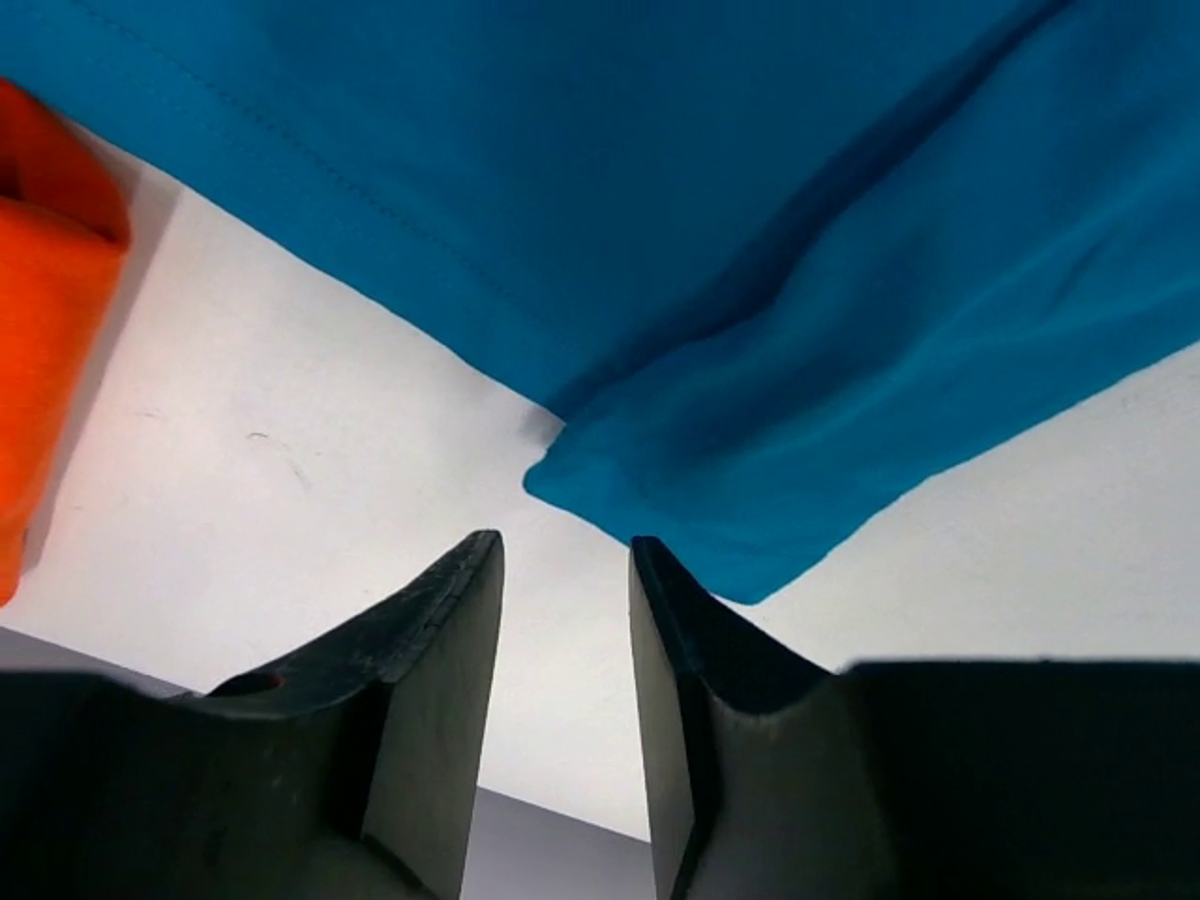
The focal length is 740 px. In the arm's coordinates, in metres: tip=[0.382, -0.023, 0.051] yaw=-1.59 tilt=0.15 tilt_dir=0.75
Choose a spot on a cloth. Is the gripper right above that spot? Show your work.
Cloth: pixel (64, 225)
Going straight down, the gripper lands at: (575, 481)
Gap right in the image: about -0.083 m
Gap up in the image: about 0.060 m
Image right, in the arm's axes = (cos(yaw), sin(yaw)) = (cos(-1.59), sin(-1.59)) = (-0.019, -1.000)
Image up, in the arm's axes = (-sin(yaw), cos(yaw)) = (1.000, -0.019)
Move = gap right * image right + gap up * image up = -0.083 * (-0.019, -1.000) + 0.060 * (1.000, -0.019) = (0.062, 0.082) m
Goal = tip + move = (0.382, -0.023) + (0.062, 0.082) = (0.444, 0.059) m
Length of the move = sqrt(0.062^2 + 0.082^2) = 0.103 m
Lined up (within 0.02 m)? 0.103 >= 0.02, so no
